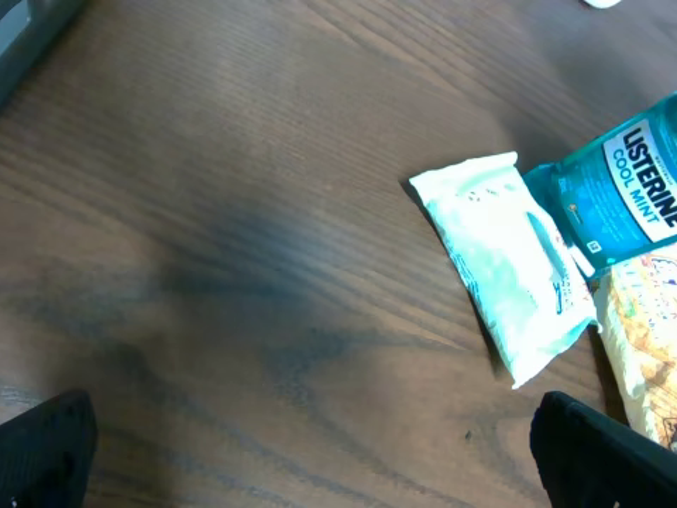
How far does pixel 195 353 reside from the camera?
188 mm

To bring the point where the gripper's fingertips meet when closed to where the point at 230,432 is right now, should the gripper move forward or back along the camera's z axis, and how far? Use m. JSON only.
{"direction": "forward", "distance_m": 0.090}

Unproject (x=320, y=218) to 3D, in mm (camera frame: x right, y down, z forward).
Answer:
(-10, -19, 237)

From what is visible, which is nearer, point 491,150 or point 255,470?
point 255,470

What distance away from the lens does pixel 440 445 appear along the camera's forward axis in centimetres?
22.5

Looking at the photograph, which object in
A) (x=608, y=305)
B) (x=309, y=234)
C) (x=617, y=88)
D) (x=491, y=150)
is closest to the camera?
(x=309, y=234)

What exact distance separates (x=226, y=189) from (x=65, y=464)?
152mm

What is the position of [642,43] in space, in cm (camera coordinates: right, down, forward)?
(29.8, -20.8, 46.6)

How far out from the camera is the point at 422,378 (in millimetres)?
233

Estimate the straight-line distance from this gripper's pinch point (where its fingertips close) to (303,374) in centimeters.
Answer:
11.4

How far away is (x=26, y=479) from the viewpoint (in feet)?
0.24

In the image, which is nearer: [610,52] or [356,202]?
[356,202]

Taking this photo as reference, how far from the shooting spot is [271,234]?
222 mm

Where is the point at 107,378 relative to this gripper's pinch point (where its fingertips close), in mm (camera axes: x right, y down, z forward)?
(-82, 14, 75)

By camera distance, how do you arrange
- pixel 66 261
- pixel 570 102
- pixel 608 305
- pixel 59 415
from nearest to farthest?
pixel 59 415 → pixel 66 261 → pixel 608 305 → pixel 570 102

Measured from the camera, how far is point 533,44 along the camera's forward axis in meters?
0.38

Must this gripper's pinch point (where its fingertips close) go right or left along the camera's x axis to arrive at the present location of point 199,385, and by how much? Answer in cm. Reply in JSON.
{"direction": "left", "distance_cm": 5.0}

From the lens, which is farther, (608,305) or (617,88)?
(617,88)

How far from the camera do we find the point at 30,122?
0.19 metres

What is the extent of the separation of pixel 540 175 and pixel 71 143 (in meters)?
0.26

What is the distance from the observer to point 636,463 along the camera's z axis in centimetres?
7.0

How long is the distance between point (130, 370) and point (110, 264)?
0.04 meters

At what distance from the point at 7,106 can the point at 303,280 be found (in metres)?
0.15

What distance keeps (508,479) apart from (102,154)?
0.25 m

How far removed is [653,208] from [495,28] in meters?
0.20

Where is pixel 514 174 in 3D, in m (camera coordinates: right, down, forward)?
(0.102, -0.046, 0.273)

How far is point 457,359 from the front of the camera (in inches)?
9.68
